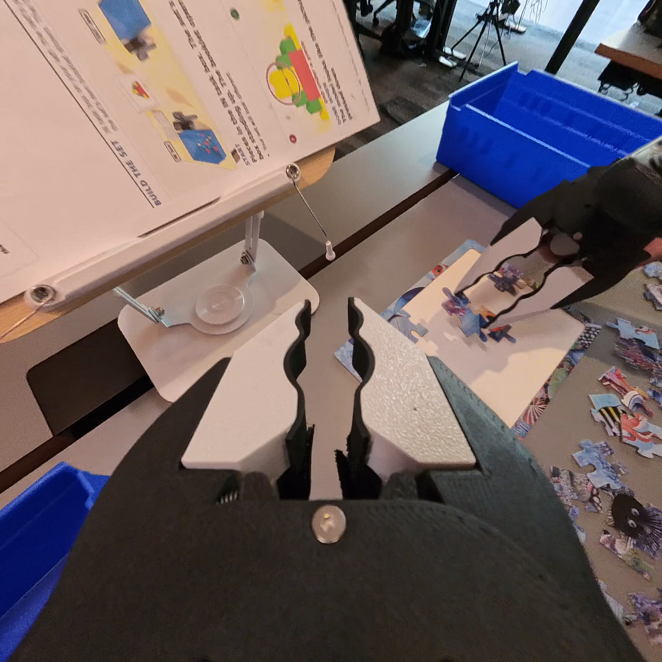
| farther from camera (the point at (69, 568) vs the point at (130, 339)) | the point at (130, 339) |
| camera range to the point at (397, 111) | 2.08 m |
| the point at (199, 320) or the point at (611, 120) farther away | the point at (611, 120) |
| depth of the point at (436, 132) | 0.59 m |
